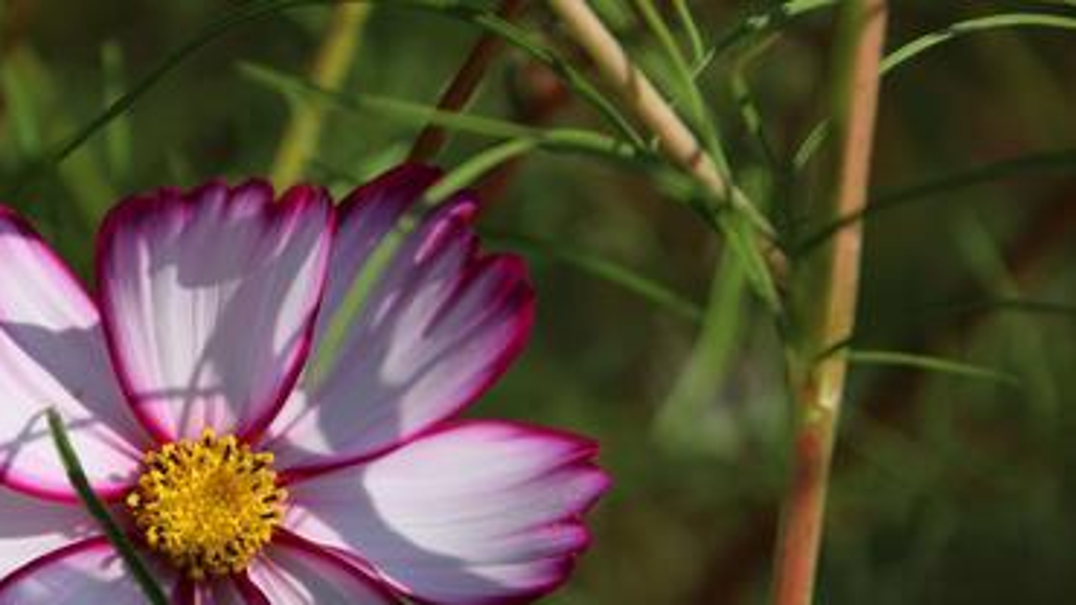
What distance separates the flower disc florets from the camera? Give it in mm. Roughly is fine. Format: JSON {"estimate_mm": 313}
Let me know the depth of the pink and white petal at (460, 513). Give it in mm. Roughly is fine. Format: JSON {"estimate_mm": 312}
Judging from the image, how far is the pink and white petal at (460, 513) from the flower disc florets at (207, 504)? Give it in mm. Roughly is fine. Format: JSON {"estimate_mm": 23}
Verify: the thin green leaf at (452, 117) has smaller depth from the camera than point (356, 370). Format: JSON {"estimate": true}
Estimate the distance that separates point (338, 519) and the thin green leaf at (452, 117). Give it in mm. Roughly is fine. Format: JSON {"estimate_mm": 58}
